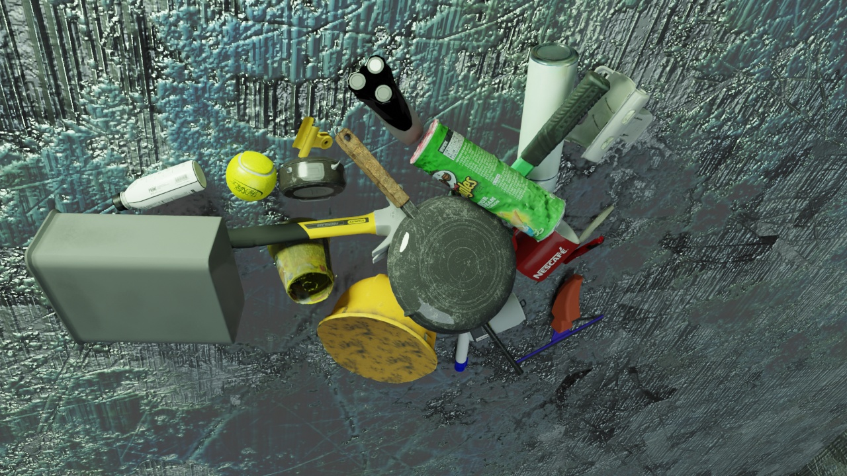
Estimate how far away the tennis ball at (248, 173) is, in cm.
80.8
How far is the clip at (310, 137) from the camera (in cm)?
82.0
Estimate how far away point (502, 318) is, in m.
1.141
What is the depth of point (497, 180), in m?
0.817
